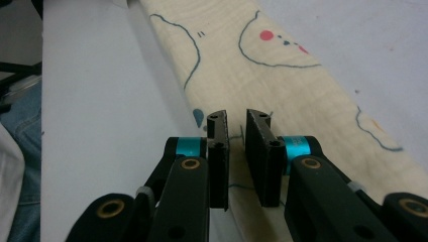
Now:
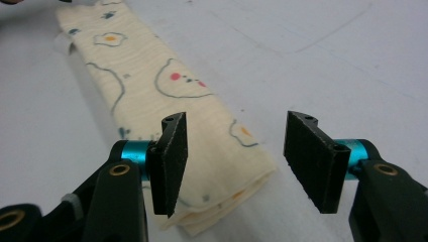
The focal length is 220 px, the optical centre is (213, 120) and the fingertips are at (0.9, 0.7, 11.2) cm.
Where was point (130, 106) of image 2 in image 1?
[206, 78]
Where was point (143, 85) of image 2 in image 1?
[224, 47]
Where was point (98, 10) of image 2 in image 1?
out of view
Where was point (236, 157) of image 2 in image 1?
[370, 162]
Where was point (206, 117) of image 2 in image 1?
[315, 98]
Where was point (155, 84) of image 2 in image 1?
[240, 46]
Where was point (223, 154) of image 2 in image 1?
[348, 154]
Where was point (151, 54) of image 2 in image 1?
[233, 4]
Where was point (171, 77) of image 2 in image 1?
[260, 36]
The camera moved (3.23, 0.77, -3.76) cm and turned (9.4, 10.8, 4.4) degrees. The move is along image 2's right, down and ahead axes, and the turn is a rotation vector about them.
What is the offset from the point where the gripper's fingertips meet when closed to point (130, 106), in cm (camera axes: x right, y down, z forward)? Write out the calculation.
In image 1: (206, 78)
Lens distortion: small
Corrected for the turn = (206, 78) rotated by (-9.4, -10.8, -4.4) degrees = (162, 116)
Parallax in x = 162 - 130 = 32 px
Pixels from centre = 162 - 213 = -51 px
Depth = (focal length × move right - pixels from centre × move ahead) / parallax = (220 × 3.23 - (-51) × (-3.76)) / 32 = (710.6 - 191.76) / 32 = 518.84 / 32 = 16.2 cm
Right of the camera = (x - centre x) × depth / focal length = (130 - 213) × 16.2 / 220 = -6.1 cm
Down from the camera = (y - centre y) × depth / focal length = (106 - 120) × 16.2 / 220 = -1.0 cm
From the fingertips = (right, down, depth) - fingertips = (-6.1, -1.0, 16.2) - (0.9, 0.7, 11.2) = (-7.0, -1.7, 5.0) cm
Between the fingers? no
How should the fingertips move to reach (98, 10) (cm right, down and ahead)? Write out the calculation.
In image 1: out of view, so can't triangulate
Estimated depth ≈ 26.5 cm
Right of the camera ≈ -14.0 cm
Down from the camera ≈ -13.4 cm
From the fingertips = (right, down, depth) - fingertips = (-14.0, -13.4, 26.5) - (0.9, 0.7, 11.2) = (-14.9, -14.1, 15.3) cm
Between the fingers? no
